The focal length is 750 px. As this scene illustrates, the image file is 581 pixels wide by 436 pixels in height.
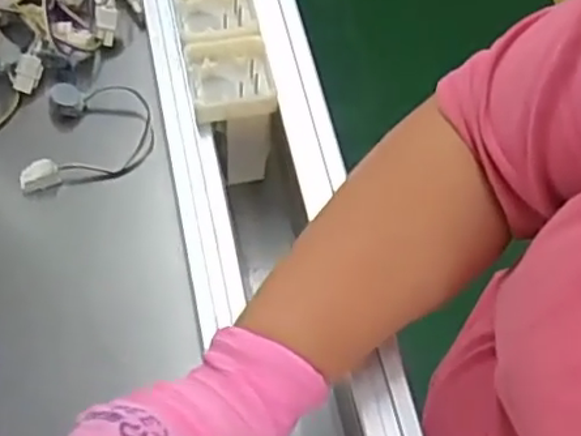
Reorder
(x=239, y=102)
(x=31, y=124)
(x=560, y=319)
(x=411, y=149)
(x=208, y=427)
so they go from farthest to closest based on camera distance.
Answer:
(x=31, y=124)
(x=239, y=102)
(x=411, y=149)
(x=208, y=427)
(x=560, y=319)

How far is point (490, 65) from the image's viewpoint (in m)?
0.345

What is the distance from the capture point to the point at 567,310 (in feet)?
0.844

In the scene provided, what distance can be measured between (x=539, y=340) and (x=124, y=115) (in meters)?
0.465

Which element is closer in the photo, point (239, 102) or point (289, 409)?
point (289, 409)

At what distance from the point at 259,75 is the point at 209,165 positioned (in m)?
0.066

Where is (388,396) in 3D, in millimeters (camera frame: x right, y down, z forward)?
(51, 93, 390)

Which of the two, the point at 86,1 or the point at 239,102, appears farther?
the point at 86,1

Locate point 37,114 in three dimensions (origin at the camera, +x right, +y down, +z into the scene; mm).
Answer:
(-221, -91, 654)

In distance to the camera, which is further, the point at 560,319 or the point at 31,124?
the point at 31,124

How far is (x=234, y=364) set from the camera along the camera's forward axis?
0.321 meters

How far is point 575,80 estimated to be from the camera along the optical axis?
277 mm

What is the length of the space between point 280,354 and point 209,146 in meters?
0.191

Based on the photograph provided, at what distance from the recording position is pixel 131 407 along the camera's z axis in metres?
0.286

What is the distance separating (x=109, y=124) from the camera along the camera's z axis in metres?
0.657

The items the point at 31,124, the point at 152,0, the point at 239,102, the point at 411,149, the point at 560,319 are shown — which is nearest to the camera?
the point at 560,319

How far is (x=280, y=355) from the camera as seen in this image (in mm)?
320

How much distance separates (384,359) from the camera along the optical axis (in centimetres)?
39.0

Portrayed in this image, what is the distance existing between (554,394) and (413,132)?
153 mm

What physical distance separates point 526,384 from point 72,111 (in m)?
0.469

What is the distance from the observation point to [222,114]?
1.526 ft

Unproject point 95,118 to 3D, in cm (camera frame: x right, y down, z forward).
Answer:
(-17.0, -8.7, 65.5)

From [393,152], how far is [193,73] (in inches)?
6.42
